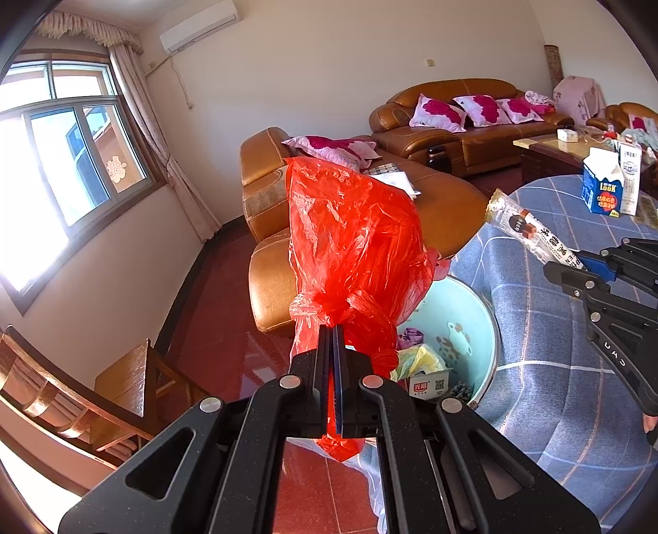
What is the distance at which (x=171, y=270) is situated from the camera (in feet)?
5.668

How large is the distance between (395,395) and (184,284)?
2130 millimetres

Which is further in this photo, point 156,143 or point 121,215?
point 156,143

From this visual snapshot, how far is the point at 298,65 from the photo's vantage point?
185.8cm

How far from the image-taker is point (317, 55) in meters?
1.817

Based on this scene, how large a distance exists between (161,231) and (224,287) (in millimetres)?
737

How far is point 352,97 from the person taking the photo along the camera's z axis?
6.937ft

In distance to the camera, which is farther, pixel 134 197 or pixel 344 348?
pixel 134 197

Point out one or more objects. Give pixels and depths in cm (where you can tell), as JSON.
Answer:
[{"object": "wooden chair", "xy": [123, 390]}, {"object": "light-blue bin", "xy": [464, 329], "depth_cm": 29.0}, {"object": "knotted red plastic bag", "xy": [353, 250], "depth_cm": 12.7}]

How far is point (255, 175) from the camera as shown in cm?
123.8

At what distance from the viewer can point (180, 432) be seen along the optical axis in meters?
0.051

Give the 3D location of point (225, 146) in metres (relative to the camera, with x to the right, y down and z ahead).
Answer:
(-1.034, -1.230, 2.164)

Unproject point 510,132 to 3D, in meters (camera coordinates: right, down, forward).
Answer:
(1.546, -1.169, 1.511)

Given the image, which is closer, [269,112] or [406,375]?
[406,375]

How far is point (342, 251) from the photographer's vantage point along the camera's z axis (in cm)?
12.7

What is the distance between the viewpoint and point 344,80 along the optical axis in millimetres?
2006

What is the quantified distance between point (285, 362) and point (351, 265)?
104.1 centimetres

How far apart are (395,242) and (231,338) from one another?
137.1 cm
